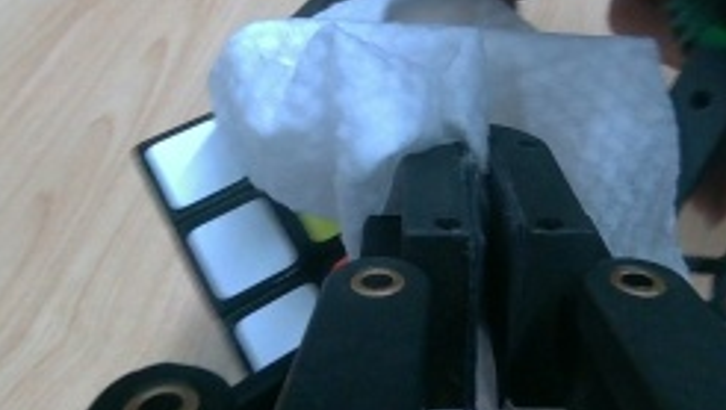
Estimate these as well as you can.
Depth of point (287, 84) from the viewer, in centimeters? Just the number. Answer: 9.7
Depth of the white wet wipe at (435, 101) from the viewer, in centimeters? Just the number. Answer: 9.7
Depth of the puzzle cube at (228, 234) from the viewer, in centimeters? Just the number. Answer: 12.9
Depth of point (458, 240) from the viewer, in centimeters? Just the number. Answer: 7.7
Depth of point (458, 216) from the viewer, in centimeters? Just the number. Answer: 8.0
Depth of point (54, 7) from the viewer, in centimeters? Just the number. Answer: 33.2
